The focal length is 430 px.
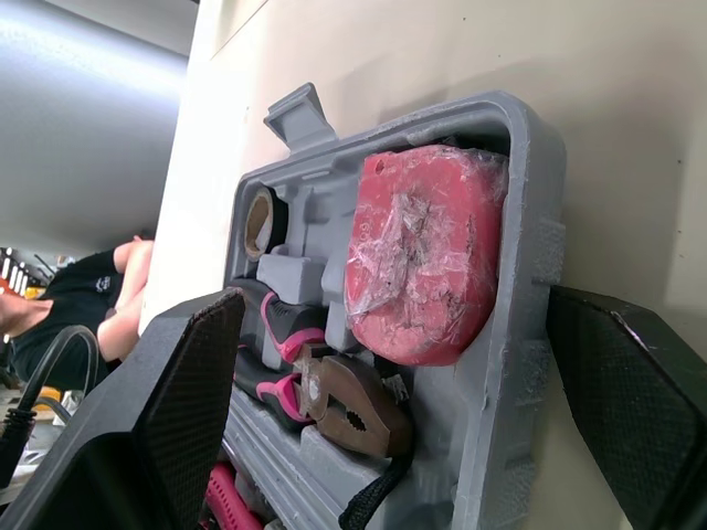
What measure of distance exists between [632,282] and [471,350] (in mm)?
37

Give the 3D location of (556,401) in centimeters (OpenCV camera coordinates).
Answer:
(4.6, 3.1, 9.7)

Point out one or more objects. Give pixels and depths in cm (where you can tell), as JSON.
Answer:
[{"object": "person", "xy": [99, 287]}, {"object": "case wall", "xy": [520, 363], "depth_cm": 8.7}, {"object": "tape measure", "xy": [425, 253], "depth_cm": 10.0}]

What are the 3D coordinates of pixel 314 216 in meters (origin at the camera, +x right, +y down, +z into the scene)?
(-0.017, -0.021, 0.191)

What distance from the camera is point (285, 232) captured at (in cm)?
21.0

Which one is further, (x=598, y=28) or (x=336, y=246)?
(x=336, y=246)

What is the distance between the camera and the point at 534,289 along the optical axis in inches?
3.42

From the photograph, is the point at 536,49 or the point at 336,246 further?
the point at 336,246

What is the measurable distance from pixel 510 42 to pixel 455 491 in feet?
0.397

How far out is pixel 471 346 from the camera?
0.313 feet

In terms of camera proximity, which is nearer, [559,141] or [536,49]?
[559,141]

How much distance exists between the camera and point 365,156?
14.3 centimetres

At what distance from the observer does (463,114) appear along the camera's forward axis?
101 mm

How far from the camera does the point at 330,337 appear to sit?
15.2cm

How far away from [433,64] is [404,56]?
0.79 inches

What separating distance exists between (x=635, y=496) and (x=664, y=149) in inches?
2.61

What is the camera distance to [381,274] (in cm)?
11.1

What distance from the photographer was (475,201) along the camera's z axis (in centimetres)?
9.0
